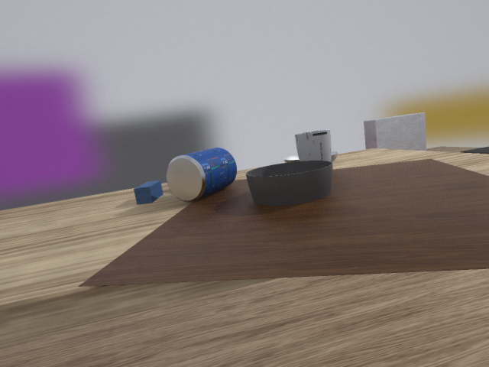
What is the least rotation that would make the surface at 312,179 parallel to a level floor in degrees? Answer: roughly 84 degrees
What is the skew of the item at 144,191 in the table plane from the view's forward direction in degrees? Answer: roughly 2 degrees
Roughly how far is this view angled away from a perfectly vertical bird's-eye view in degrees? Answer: roughly 80 degrees
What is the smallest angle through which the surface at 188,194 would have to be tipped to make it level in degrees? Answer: roughly 90 degrees
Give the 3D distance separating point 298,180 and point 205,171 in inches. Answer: roughly 6.0 in
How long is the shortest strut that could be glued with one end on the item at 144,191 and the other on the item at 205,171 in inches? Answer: roughly 1.7 in
